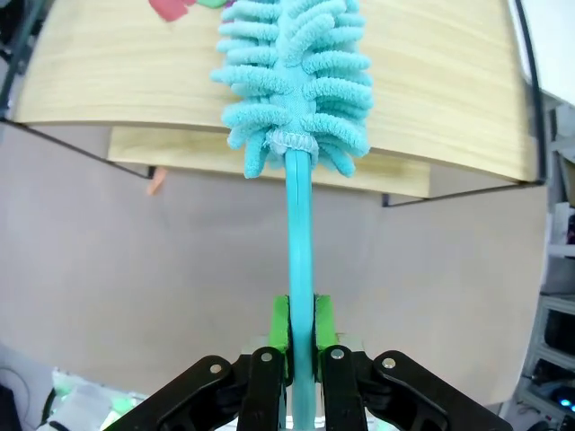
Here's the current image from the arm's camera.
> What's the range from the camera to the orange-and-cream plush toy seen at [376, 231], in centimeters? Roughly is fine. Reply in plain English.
There isn't an orange-and-cream plush toy in this view.
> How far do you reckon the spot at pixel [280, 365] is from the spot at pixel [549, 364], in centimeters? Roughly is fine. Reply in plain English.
approx 209 centimeters
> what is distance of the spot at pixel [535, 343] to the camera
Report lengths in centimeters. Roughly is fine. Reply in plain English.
Close to 138 centimeters.
